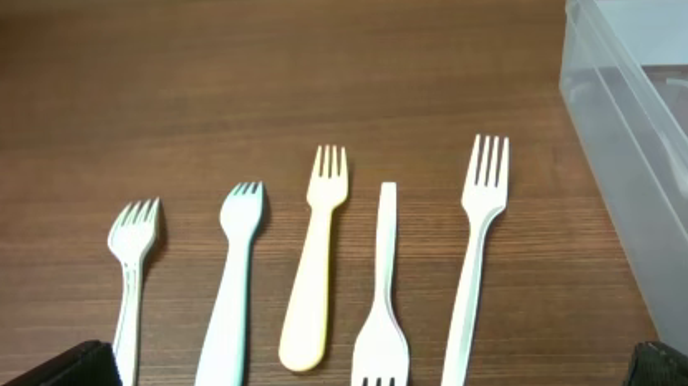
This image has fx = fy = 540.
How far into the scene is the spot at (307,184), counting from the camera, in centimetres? 36.5 centimetres
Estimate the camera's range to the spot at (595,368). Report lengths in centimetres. 24.5 centimetres
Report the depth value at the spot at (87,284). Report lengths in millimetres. 323 millimetres
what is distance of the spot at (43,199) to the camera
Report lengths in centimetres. 38.7 centimetres
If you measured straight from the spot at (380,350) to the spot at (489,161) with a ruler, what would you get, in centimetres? 15.9 centimetres
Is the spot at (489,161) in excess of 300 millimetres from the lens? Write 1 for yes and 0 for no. 1
